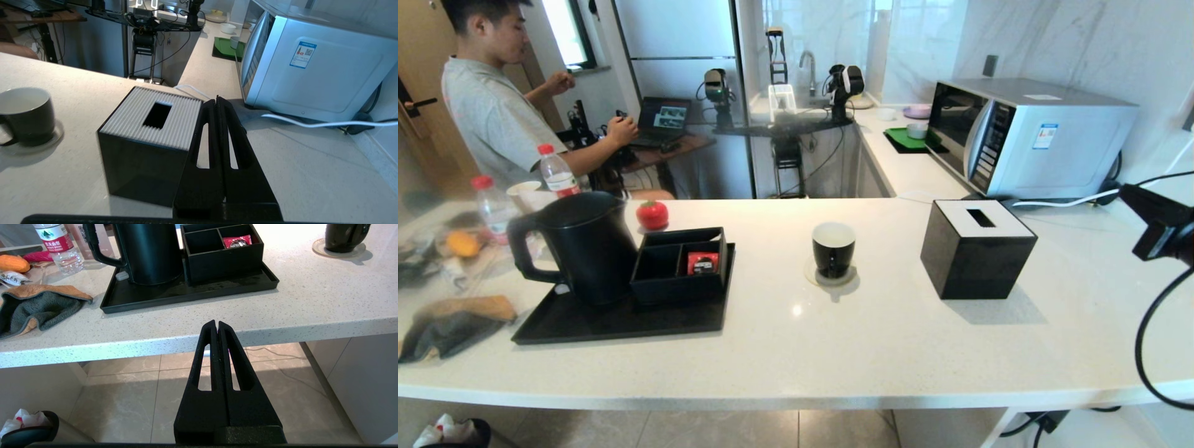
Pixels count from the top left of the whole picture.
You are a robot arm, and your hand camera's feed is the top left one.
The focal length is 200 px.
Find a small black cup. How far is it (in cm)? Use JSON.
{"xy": [26, 115], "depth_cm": 34.4}
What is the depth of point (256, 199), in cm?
6.7
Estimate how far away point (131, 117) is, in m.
0.28
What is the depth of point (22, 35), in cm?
136.1
